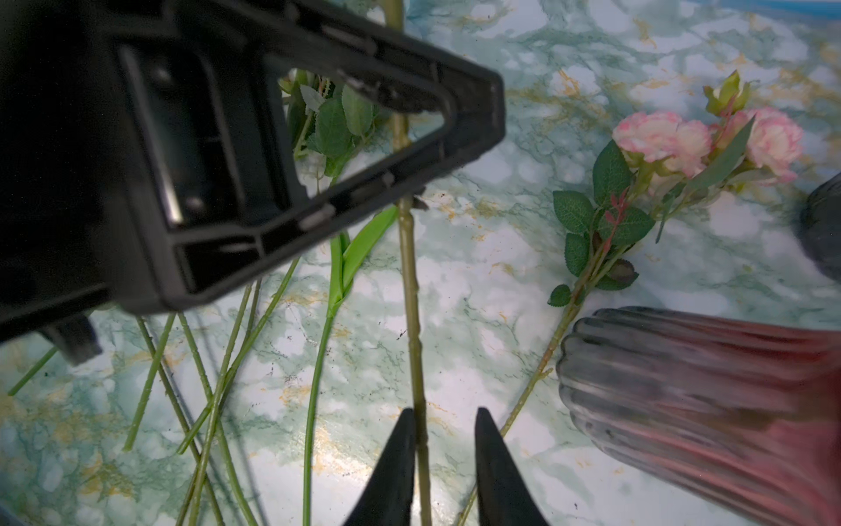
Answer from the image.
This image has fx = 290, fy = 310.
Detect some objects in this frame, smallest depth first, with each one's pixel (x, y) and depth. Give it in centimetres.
1. pink artificial flower: [773, 143], 21.9 cm
2. pink artificial flower: [657, 136], 23.4 cm
3. green flower stem: [644, 175], 24.3 cm
4. green flower stem: [572, 309], 25.2 cm

